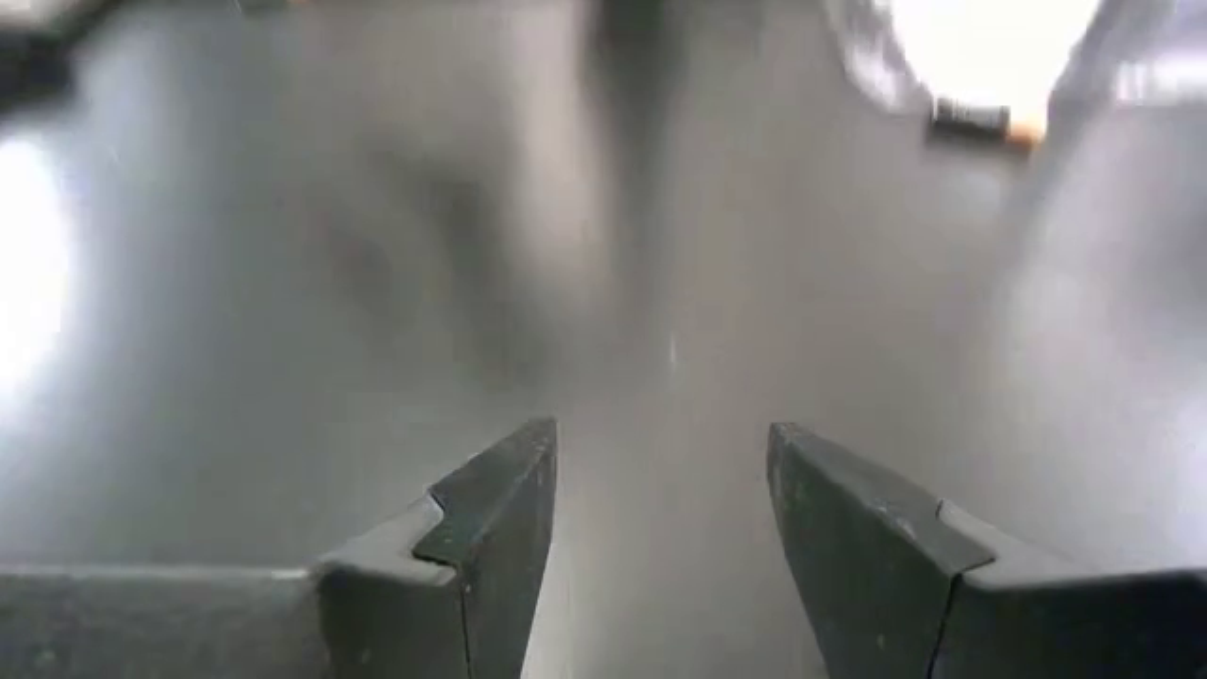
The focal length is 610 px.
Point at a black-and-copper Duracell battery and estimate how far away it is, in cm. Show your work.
Location: (994, 123)
Edge pixels: (931, 113), (1045, 131)
Size in pixels = sqrt((1045 - 931)^2 + (131 - 113)^2) = 115 px
Real size ≈ 5.8 cm
Depth = focal length * real size / size in pixels = 610 * 5.8 / 115 = 30.8 cm
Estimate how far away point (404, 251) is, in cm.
27.7
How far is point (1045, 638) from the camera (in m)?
0.05
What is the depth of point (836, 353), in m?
0.23
